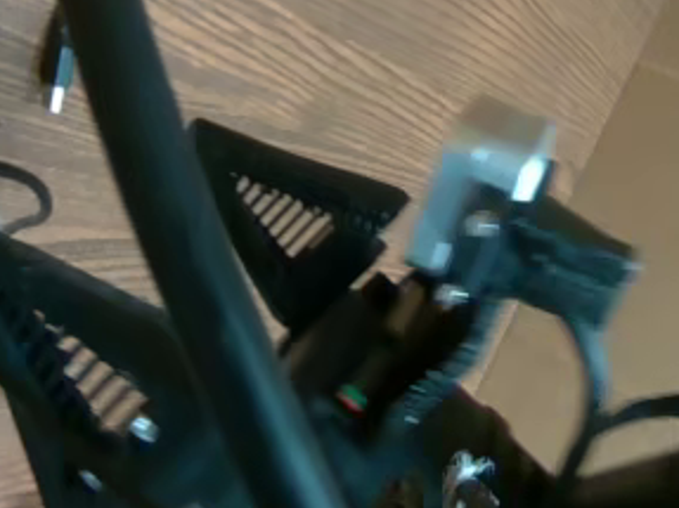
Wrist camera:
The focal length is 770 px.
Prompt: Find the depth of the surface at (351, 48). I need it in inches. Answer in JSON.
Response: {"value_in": 21.5}

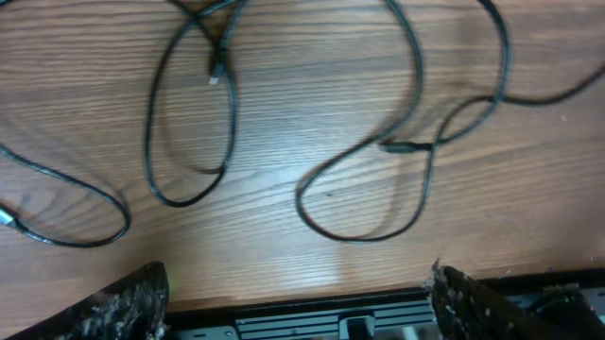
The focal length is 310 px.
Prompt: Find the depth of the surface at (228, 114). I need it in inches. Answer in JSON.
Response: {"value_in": 9.7}

